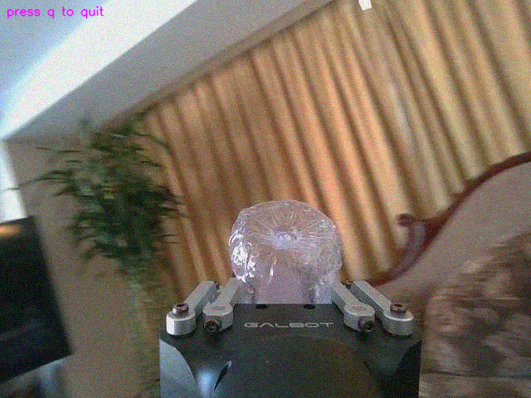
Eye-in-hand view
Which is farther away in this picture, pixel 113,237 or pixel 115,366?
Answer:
pixel 115,366
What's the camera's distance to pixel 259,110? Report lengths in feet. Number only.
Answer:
7.7
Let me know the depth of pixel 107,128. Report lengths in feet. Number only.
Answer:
8.8
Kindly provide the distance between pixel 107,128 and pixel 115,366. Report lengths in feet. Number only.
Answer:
6.3
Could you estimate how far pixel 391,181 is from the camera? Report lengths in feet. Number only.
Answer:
6.5
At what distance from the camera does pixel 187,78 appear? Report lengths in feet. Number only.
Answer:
8.1
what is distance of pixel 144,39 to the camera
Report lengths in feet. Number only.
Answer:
5.7
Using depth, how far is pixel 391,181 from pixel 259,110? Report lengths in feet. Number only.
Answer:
3.4
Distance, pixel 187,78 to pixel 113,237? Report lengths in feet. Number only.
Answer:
4.3
